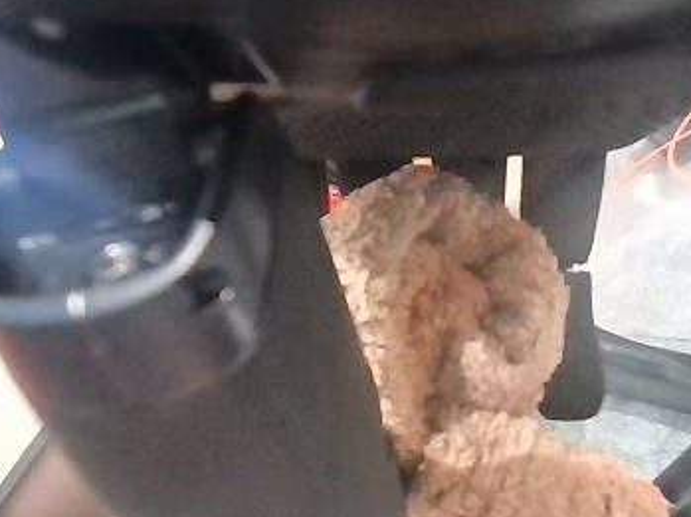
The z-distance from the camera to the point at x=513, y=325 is 8.4 cm.
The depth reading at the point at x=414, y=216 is 8.5 cm.
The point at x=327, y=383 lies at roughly 6.4 cm from the camera.
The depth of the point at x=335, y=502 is 7.0 cm.
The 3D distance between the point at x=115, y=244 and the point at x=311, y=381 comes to 2.3 cm.
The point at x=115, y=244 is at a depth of 5.4 cm.
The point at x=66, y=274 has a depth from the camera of 5.4 cm.
